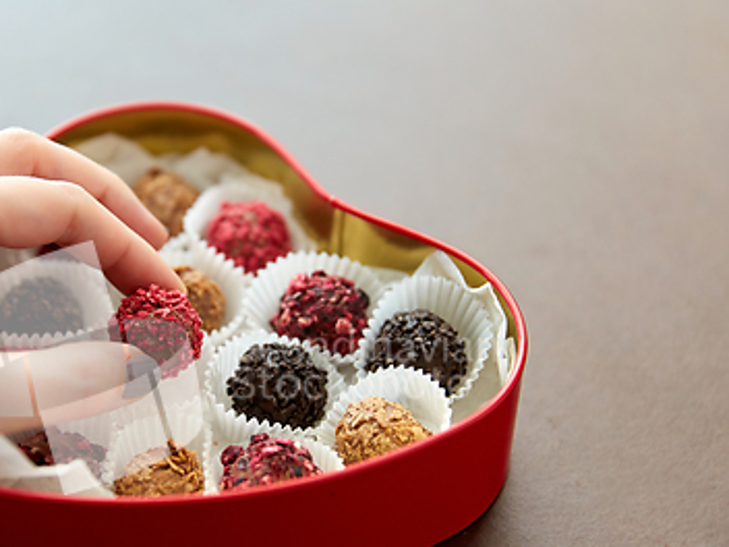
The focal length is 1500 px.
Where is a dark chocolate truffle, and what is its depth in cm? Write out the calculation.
Location: (421, 347)
Edge pixels: (380, 332), (464, 361)
Apparent size = √((464 - 380)² + (361 - 332)²) = 89 px
True size ≈ 2.8 cm
Distance from the camera = focal length × true size / apparent size = 1500 × 2.8 / 89 = 47.2 cm
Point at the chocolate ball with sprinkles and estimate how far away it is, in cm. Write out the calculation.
Location: (322, 311)
Edge pixels: (280, 303), (367, 320)
Apparent size = √((367 - 280)² + (320 - 303)²) = 89 px
True size ≈ 2.8 cm
Distance from the camera = focal length × true size / apparent size = 1500 × 2.8 / 89 = 47.2 cm
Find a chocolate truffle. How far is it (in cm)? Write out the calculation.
Location: (375, 429)
Edge pixels: (336, 438), (417, 421)
Apparent size = √((417 - 336)² + (438 - 421)²) = 83 px
True size ≈ 2.4 cm
Distance from the camera = focal length × true size / apparent size = 1500 × 2.4 / 83 = 43.4 cm
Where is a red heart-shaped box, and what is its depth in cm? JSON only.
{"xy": [243, 519], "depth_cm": 39.0}
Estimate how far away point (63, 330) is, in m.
0.48
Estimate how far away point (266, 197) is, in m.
0.55
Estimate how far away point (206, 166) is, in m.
0.56
